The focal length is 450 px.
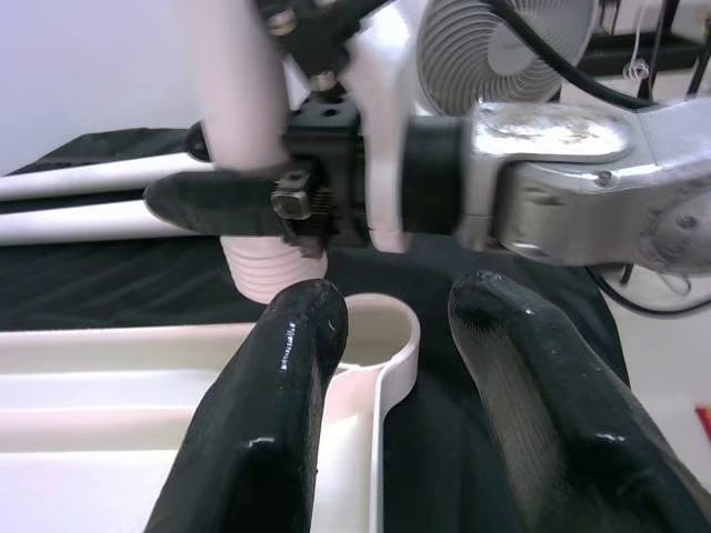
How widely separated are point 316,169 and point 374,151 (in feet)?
0.078

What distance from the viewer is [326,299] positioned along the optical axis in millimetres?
91

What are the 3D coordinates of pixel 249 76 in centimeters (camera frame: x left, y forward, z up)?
(3.6, 14.9, 6.2)

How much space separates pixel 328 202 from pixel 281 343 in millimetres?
104

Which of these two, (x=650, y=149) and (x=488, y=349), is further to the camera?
(x=650, y=149)

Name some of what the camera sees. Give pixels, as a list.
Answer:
- socket (382, 321)

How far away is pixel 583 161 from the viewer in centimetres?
14.4

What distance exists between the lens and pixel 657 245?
0.152 m

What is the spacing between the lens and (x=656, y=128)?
0.150 metres

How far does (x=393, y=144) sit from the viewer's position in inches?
5.87

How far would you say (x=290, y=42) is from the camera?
0.134 meters

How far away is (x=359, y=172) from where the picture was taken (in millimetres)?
161

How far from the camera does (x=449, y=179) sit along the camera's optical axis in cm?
15.7

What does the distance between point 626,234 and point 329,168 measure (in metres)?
0.103

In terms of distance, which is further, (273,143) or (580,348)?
(273,143)

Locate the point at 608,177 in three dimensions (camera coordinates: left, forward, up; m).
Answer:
(-0.077, 0.140, 0.027)

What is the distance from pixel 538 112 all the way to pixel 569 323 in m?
0.109
